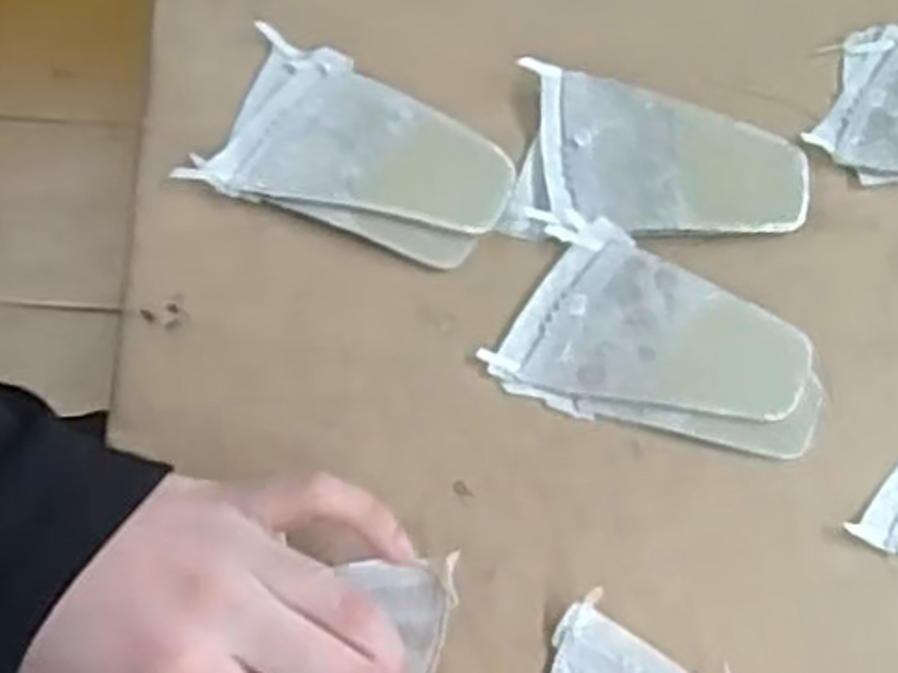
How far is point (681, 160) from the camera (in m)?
0.416
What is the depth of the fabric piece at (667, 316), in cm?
41.0
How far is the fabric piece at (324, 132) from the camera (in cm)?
42.1
